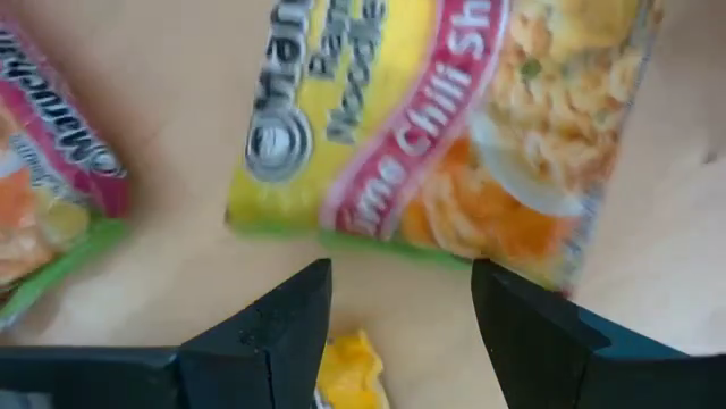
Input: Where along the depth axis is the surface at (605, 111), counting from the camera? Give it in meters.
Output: about 0.101 m
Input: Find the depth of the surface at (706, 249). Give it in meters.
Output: about 0.149 m
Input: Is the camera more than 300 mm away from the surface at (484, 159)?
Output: nope
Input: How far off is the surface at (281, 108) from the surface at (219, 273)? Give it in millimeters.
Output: about 84 mm
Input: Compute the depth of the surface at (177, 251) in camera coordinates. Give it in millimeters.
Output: about 164 mm
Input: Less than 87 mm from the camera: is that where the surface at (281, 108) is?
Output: nope
